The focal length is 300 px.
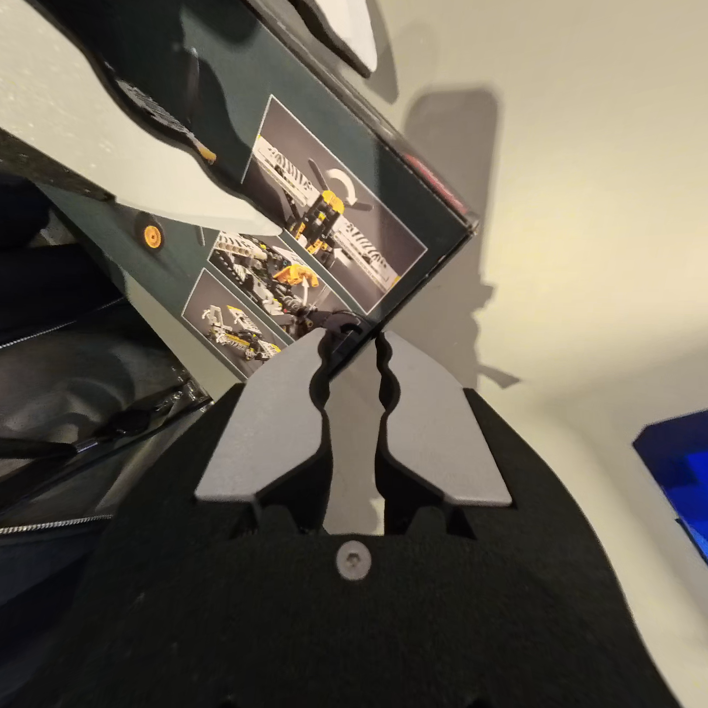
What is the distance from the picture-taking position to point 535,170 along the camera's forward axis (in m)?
0.157

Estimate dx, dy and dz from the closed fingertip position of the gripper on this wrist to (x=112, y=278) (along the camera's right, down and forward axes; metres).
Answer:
(-0.271, -0.076, 0.189)

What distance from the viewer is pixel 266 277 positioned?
0.140 meters

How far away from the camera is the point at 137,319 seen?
1.106ft

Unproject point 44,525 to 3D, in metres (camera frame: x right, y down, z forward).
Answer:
(-0.233, 0.129, 0.224)

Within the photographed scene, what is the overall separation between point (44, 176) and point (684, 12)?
23.6 cm

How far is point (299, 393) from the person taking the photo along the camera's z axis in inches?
3.56

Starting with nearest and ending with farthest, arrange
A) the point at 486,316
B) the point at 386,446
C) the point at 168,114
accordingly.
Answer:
the point at 386,446, the point at 168,114, the point at 486,316

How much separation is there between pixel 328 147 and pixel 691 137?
16.2 centimetres

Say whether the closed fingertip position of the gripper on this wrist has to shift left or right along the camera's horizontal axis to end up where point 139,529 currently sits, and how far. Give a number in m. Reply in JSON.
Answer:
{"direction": "left", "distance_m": 0.040}

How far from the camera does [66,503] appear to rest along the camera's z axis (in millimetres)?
235

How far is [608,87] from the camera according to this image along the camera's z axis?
0.443ft

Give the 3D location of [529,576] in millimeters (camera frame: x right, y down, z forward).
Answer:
(29, 37, 49)

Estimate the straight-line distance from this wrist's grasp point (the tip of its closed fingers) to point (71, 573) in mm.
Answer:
298

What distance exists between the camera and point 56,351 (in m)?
0.265

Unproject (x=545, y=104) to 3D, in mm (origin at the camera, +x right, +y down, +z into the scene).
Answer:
(93, -122, 145)

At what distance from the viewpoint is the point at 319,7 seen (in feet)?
0.265

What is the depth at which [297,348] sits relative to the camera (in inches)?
4.40

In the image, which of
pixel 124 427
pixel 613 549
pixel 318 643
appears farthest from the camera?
pixel 124 427

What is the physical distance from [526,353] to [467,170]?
11.8cm

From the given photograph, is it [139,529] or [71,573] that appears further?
[71,573]

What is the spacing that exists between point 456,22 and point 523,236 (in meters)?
0.109

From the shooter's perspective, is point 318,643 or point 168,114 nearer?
point 318,643

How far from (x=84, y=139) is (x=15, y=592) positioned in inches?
11.92

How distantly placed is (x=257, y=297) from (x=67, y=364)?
24.1 cm

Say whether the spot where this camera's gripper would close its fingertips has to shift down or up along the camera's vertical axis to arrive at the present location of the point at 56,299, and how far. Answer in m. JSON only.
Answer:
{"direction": "up", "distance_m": 0.044}
